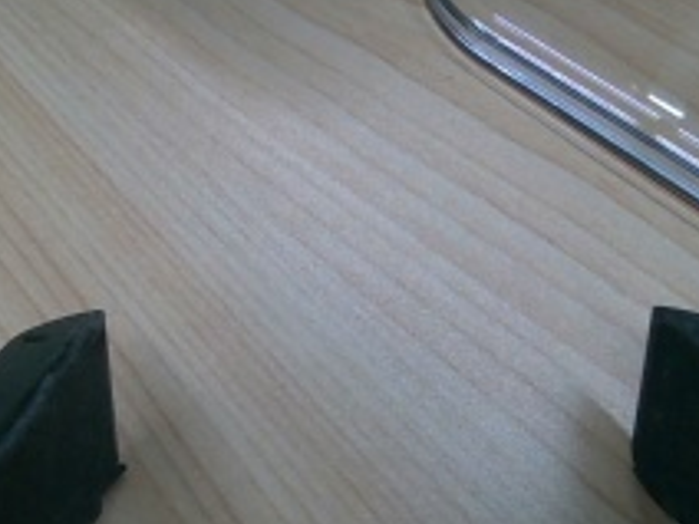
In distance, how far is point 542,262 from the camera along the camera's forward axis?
120 millimetres

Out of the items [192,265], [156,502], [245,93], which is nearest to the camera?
[156,502]

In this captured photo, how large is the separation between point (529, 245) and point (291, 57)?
0.060 meters

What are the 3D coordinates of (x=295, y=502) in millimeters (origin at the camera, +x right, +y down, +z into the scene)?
(-8, 33, 97)

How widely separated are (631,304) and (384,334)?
0.040 meters

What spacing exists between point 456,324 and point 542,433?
21mm

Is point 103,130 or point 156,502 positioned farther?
point 103,130

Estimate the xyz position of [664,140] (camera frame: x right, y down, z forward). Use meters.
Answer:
(0.057, -0.022, 0.135)

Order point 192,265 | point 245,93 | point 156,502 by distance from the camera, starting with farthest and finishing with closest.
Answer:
point 245,93 → point 192,265 → point 156,502

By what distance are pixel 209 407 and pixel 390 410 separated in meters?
0.027

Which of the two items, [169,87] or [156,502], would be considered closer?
[156,502]

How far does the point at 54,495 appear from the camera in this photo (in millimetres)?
69

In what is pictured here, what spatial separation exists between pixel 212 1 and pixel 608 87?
82 millimetres

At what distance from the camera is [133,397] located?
104 millimetres

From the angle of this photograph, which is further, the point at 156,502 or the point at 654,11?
the point at 654,11

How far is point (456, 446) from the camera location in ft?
0.337

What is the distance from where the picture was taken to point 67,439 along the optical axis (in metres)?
0.072

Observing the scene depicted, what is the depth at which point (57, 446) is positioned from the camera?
6.9 centimetres

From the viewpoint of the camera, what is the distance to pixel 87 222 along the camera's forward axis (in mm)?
121

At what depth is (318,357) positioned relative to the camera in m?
0.109

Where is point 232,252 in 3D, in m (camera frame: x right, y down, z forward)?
(-0.020, -0.002, 0.119)

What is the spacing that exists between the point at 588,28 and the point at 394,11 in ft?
0.130

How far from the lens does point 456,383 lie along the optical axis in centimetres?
10.8
